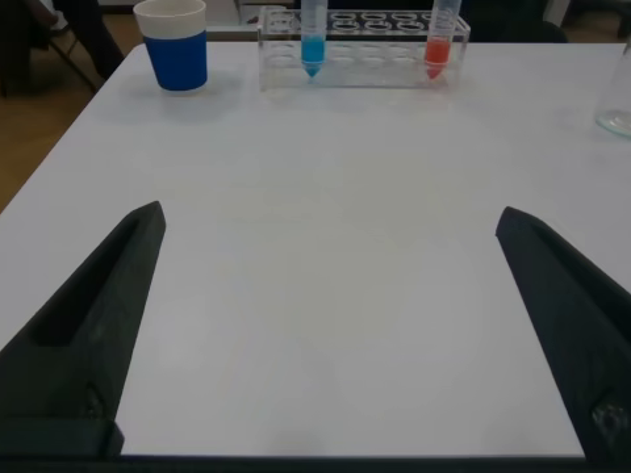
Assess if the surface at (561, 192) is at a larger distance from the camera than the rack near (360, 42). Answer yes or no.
No
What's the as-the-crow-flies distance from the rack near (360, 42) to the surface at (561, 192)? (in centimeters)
Around 33.5 centimeters
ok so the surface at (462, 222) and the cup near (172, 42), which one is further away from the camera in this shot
The cup near (172, 42)
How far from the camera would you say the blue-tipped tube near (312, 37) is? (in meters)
Around 0.476 meters
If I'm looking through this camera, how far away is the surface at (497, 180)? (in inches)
Around 15.2 inches
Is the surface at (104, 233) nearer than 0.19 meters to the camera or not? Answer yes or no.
No
